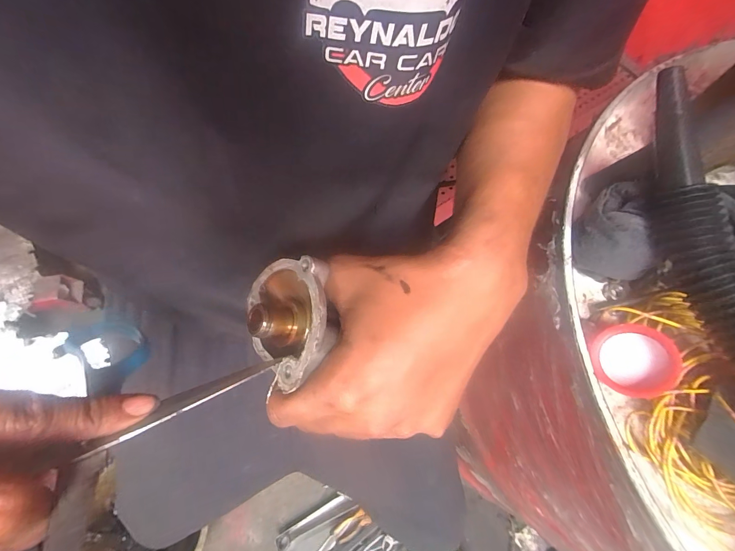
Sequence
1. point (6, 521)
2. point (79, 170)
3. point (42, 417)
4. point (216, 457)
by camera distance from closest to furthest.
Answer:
point (6, 521) → point (42, 417) → point (79, 170) → point (216, 457)

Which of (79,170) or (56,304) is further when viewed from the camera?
(56,304)

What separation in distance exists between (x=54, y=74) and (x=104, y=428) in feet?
0.528

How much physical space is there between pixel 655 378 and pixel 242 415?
0.356 m

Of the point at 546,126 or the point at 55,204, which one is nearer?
the point at 55,204

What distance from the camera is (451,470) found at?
0.446 m

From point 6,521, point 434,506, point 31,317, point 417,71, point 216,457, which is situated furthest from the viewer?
point 31,317

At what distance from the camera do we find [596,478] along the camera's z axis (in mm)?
255

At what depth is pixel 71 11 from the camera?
14.9cm

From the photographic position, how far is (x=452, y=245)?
0.184m

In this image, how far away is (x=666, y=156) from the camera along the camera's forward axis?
0.725 ft

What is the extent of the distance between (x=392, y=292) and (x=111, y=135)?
0.561 ft

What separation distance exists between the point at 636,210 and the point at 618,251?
0.098 ft

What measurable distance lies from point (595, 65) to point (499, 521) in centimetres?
118.0

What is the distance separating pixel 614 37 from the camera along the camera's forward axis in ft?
0.688

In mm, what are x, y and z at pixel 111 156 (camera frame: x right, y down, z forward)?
(-141, -65, 191)

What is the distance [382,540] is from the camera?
2.879 ft

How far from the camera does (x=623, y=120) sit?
0.325 meters

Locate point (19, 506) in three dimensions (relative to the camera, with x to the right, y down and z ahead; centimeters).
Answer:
(-10.2, 6.8, 10.2)

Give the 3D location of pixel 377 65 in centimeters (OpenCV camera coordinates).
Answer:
(0.5, -9.9, 16.4)

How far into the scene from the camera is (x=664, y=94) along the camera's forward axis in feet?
0.721

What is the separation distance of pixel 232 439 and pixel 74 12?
1.197 ft
